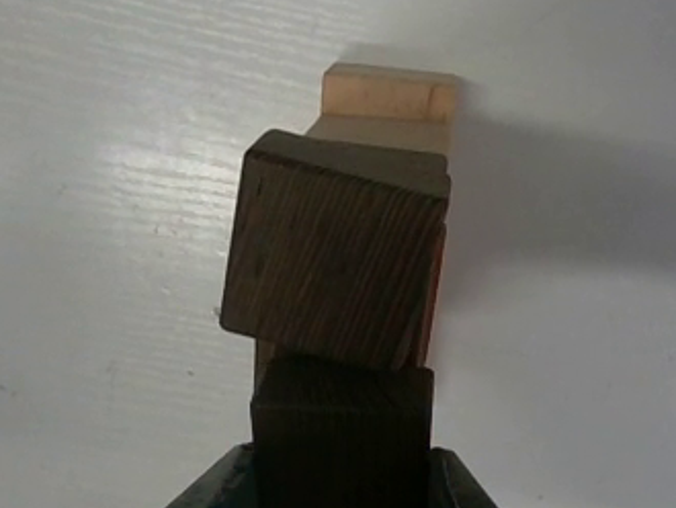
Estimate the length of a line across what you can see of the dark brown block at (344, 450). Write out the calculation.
Physical size ≈ 2.9 cm
Opposite edges: (256, 444), (427, 456)
Apparent size = √((427 - 256)² + (456 - 444)²) = 171 px
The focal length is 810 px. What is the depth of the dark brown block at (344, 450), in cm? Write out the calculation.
Distance = focal length × physical size / apparent size = 810 × 2.9 / 171 = 13.7 cm
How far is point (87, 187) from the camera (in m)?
0.214
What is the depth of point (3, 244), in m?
0.224
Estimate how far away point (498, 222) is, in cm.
20.5
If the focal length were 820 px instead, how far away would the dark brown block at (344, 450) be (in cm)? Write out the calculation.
Distance = focal length × physical size / apparent size = 820 × 2.9 / 171 = 13.9 cm
